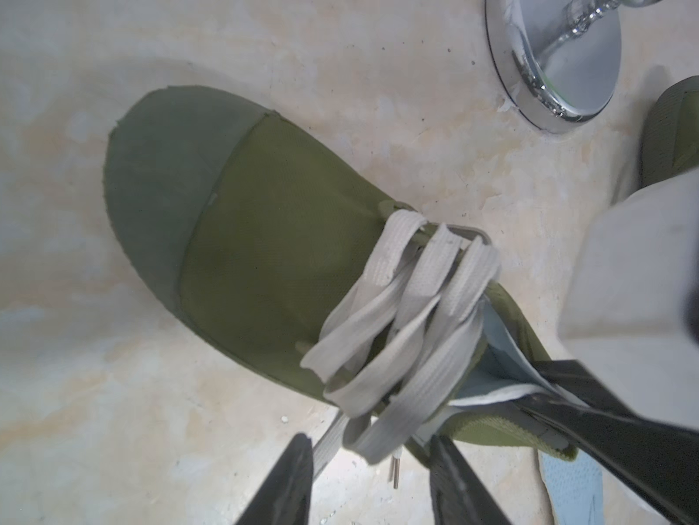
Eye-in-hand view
how much further forward from the fingertips to the shoe at (x=688, y=139)
About 245 millimetres.
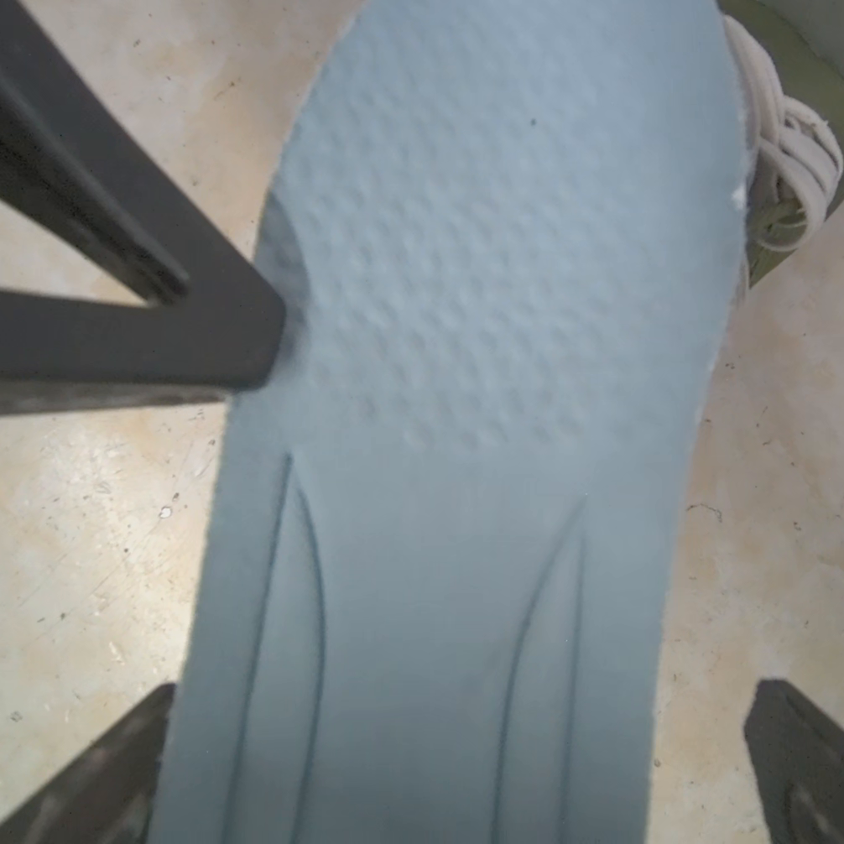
how much further forward from the fingertips to the grey-blue insole
About 12 millimetres.
